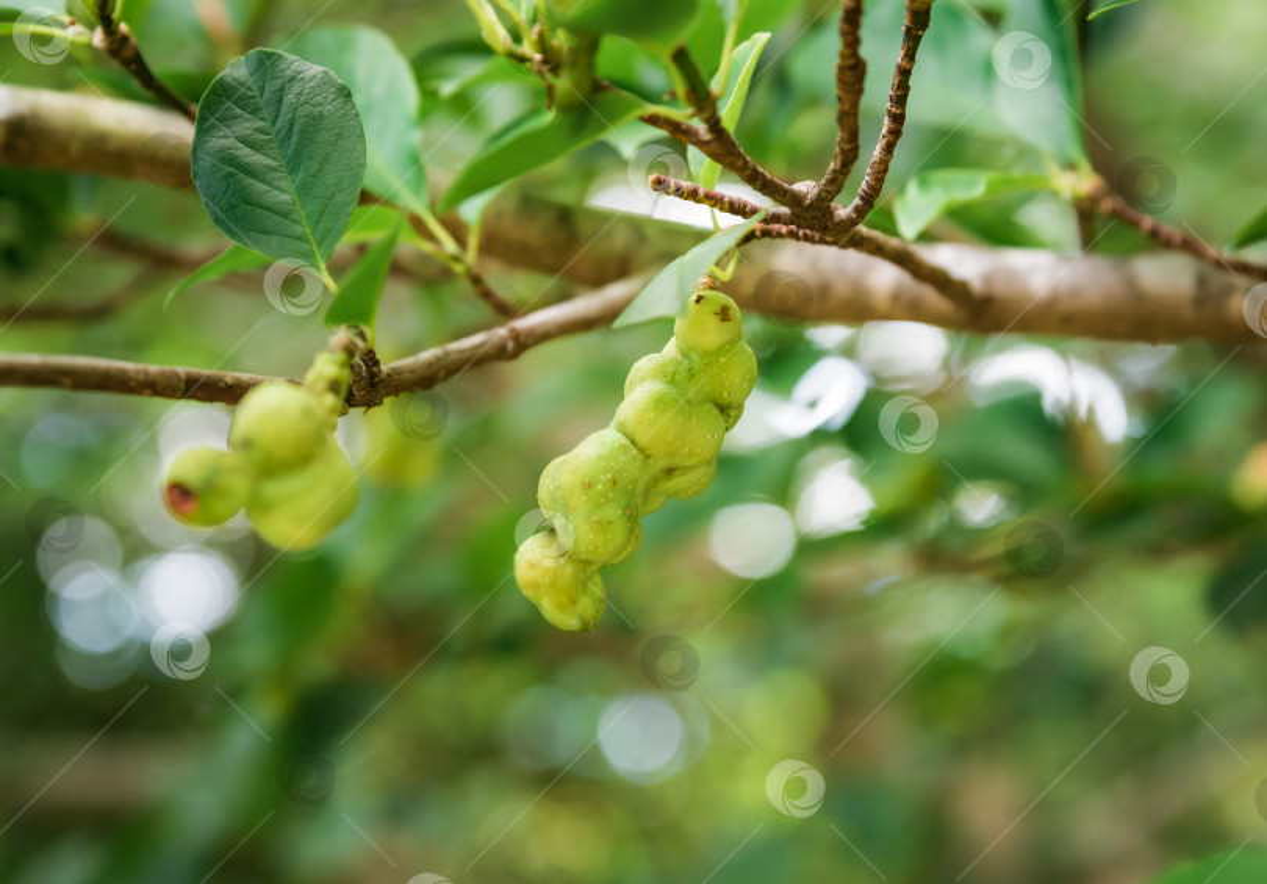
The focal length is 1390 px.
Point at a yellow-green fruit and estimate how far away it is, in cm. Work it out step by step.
Position in the image: (593, 474)
Edges: (537, 498), (642, 454)
Apparent size = sqrt((642 - 537)**2 + (498 - 454)**2) = 114 px
Physical size ~ 2.2 cm
Distance from the camera = focal length * physical size / apparent size = 1390 * 2.2 / 114 = 26.8 cm
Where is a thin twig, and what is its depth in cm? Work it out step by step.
Position in the image: (714, 199)
Edges: (646, 180), (789, 219)
Apparent size = sqrt((789 - 646)**2 + (219 - 180)**2) = 148 px
Physical size ~ 2.9 cm
Distance from the camera = focal length * physical size / apparent size = 1390 * 2.9 / 148 = 27.2 cm
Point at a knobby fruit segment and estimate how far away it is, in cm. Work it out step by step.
Position in the image: (637, 462)
Edges: (537, 606), (737, 309)
Apparent size = sqrt((737 - 537)**2 + (606 - 309)**2) = 358 px
Physical size ~ 6.9 cm
Distance from the camera = focal length * physical size / apparent size = 1390 * 6.9 / 358 = 26.8 cm
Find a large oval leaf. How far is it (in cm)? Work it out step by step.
Position in the image: (279, 155)
Edges: (260, 49), (301, 263)
Apparent size = sqrt((301 - 260)**2 + (263 - 49)**2) = 218 px
Physical size ~ 4.5 cm
Distance from the camera = focal length * physical size / apparent size = 1390 * 4.5 / 218 = 28.7 cm
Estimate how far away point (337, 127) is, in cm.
28.2
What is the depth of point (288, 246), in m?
0.29
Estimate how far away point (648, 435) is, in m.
0.27
